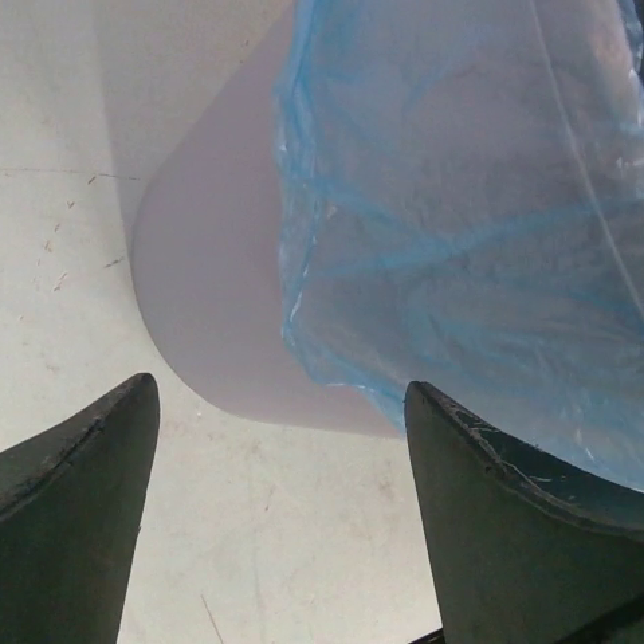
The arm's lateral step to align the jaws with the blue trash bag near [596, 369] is 0.061 m to the right.
